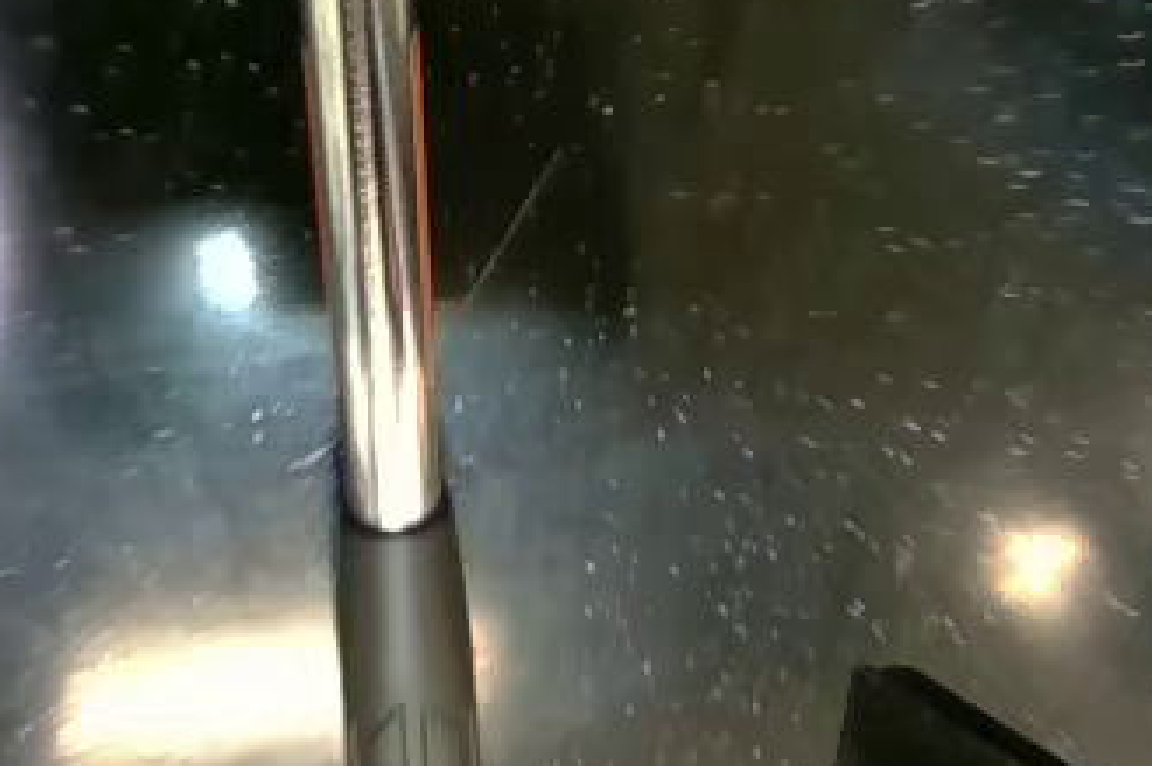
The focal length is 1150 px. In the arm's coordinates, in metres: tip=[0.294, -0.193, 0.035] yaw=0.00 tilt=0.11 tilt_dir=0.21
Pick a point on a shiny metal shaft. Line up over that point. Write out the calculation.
Shiny metal shaft: at (404, 452)
Going straight down, the gripper lands at: (393, 534)
Offset right in the image ≈ 0.001 m
Offset up in the image ≈ 0.010 m
Image right, in the arm's axes = (cos(yaw), sin(yaw)) = (cos(0.00), sin(0.00)) = (1.000, 0.000)
Image up, in the arm's axes = (-sin(yaw), cos(yaw)) = (0.000, 1.000)
Move = offset right × image right + offset up × image up = 0.001 × (1.000, 0.000) + 0.010 × (0.000, 1.000) = (0.001, 0.010) m
New position = tip + move = (0.294, -0.193) + (0.001, 0.010) = (0.295, -0.183) m
Distance to move = √(0.001² + 0.010²) = 0.010 m
Lined up before moving (within 0.02 m)? 0.010 < 0.02, so yes
